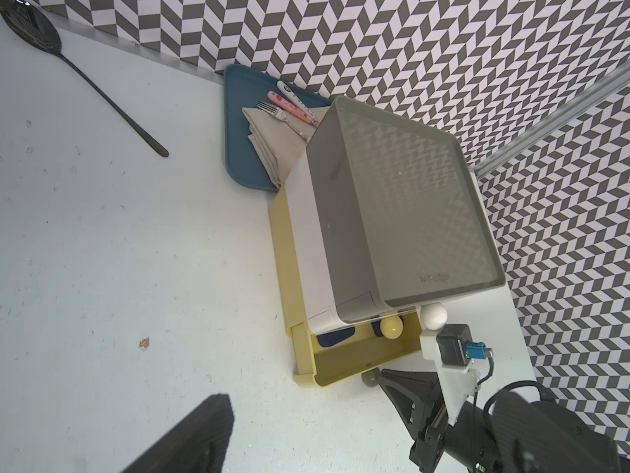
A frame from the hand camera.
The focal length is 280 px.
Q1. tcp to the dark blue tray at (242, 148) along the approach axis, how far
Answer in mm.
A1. Projected onto the approach axis, the distance from the fingertips to the dark blue tray at (242, 148) comes to 387 mm.

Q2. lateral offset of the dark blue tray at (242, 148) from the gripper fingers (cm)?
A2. The lateral move that lines the hand up with the dark blue tray at (242, 148) is 16.7 cm to the left.

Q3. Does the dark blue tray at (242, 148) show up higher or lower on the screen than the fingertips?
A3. In the picture, the dark blue tray at (242, 148) appears higher than the fingertips.

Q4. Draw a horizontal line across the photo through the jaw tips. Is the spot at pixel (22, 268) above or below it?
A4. The spot at pixel (22, 268) appears above the jaw tips in the photo.

